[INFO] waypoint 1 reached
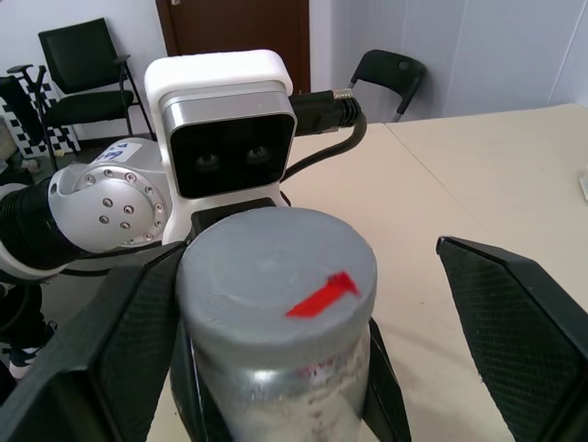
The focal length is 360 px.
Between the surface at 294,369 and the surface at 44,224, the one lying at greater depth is the surface at 44,224.
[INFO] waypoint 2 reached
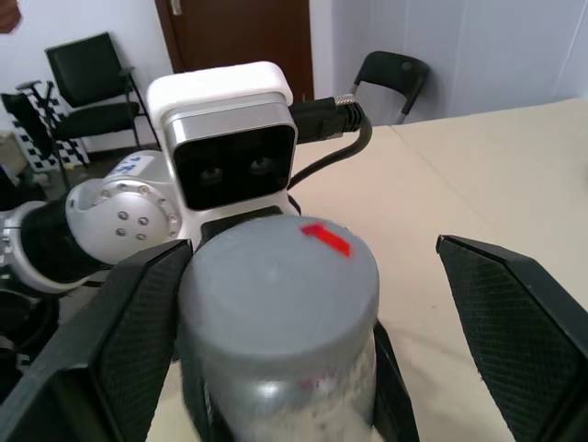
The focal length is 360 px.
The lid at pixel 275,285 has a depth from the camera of 8 cm.
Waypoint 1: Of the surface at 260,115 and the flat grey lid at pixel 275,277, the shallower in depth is the flat grey lid at pixel 275,277.
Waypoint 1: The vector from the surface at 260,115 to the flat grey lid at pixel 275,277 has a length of 5 cm.
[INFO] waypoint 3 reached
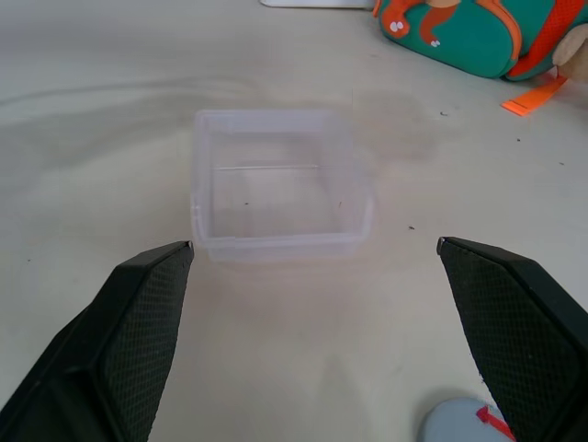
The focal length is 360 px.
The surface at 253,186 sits 26 cm from the camera.
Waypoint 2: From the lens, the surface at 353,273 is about 8 cm away.
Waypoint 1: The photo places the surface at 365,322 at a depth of 8 cm.
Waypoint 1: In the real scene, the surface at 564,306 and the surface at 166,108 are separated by 11 cm, point to point.
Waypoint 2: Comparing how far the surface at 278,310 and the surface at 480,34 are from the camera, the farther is the surface at 480,34.
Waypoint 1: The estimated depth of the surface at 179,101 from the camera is 11 cm.
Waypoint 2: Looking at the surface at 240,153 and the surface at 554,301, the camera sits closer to the surface at 554,301.
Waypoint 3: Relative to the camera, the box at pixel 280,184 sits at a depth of 27 cm.
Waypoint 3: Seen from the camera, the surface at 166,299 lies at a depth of 8 cm.
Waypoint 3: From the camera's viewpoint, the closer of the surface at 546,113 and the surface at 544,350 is the surface at 544,350.
